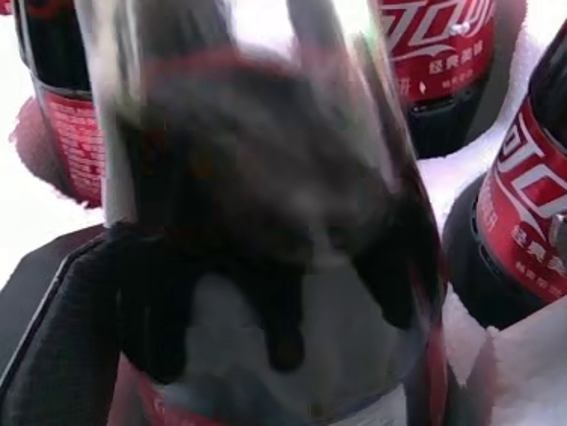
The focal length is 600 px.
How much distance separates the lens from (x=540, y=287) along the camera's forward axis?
0.374 feet

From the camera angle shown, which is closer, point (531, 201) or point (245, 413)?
point (245, 413)

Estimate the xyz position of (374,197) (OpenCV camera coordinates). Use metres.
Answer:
(0.011, -0.002, 0.075)

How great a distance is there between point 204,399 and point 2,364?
29mm

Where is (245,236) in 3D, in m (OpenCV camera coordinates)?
(-0.005, 0.003, 0.071)

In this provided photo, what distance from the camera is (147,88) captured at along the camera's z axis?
0.07 meters

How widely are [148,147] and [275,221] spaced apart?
1.8 centimetres

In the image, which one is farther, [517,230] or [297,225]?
[517,230]

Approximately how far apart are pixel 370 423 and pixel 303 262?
2.5cm

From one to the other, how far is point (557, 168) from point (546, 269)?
2.0 centimetres

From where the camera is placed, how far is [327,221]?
7.3cm

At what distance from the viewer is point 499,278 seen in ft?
0.40

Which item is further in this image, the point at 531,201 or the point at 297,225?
the point at 531,201

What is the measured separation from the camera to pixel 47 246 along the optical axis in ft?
0.26

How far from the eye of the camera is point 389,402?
0.08 meters

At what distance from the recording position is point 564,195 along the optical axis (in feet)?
0.34

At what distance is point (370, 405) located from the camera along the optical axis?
3.12 inches

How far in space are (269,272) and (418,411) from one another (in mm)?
32

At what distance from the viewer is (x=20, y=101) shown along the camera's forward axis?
6.16 inches

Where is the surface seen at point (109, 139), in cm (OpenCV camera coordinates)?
(-2.3, -1.0, 7.7)

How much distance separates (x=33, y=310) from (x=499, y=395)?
0.07 meters
